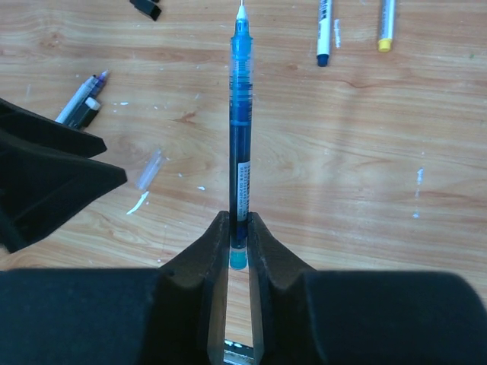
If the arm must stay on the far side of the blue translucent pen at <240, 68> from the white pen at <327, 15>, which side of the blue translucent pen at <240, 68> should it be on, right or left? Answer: Left
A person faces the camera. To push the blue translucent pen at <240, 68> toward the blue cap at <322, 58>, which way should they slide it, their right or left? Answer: Left
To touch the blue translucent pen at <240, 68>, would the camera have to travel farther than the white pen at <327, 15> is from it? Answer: No
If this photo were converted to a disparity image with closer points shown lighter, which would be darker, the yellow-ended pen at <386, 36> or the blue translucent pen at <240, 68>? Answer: The yellow-ended pen
